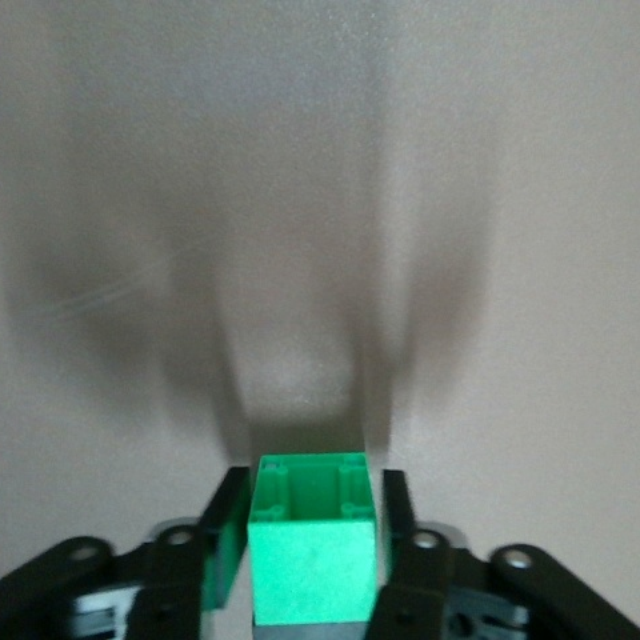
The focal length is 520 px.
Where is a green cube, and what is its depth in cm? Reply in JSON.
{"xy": [311, 552], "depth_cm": 12.7}
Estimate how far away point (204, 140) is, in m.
0.143
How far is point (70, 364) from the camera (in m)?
0.157
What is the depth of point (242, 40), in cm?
13.6
